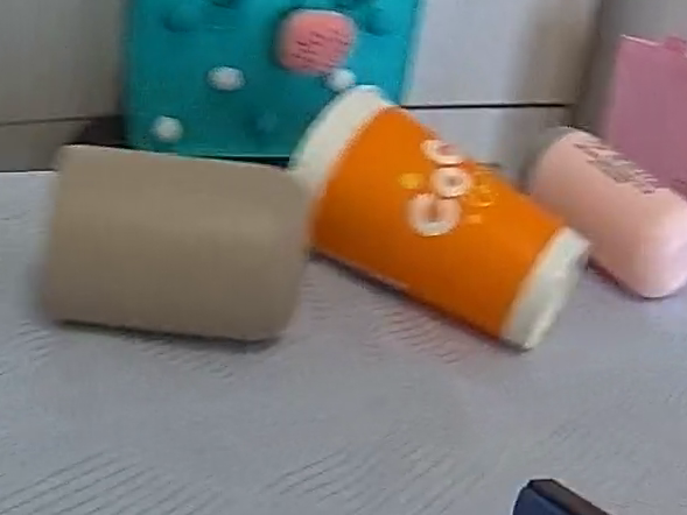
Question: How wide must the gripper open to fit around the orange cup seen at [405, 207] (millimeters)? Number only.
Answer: 71

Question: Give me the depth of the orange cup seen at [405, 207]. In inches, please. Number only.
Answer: 15.5

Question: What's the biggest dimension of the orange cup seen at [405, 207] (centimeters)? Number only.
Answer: 14.5

